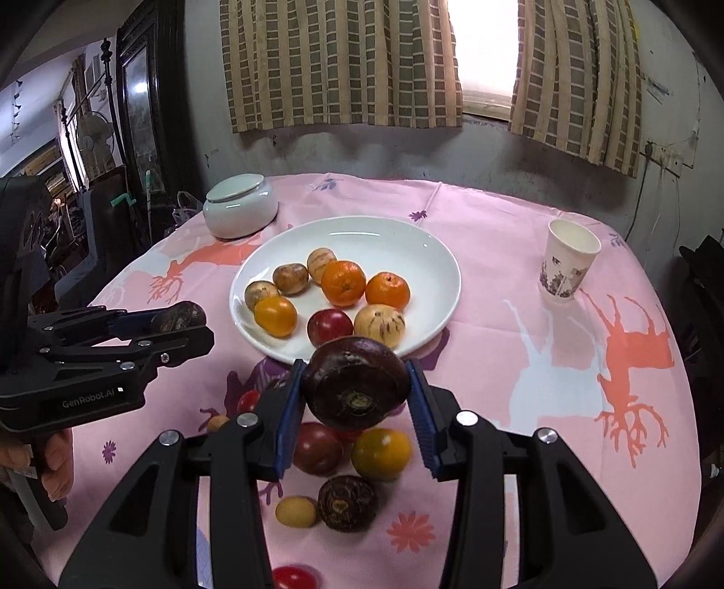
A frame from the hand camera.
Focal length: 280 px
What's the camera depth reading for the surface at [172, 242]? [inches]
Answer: 17
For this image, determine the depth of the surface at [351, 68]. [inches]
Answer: 26
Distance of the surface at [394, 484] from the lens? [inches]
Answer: 7
